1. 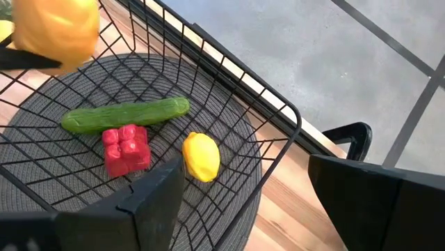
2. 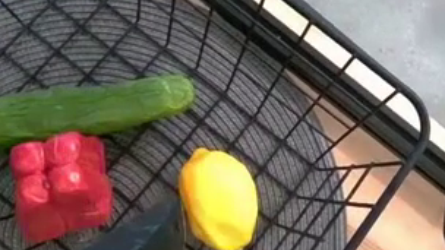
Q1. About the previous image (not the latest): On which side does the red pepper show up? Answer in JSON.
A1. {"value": "left"}

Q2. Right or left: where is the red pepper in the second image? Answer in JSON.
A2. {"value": "left"}

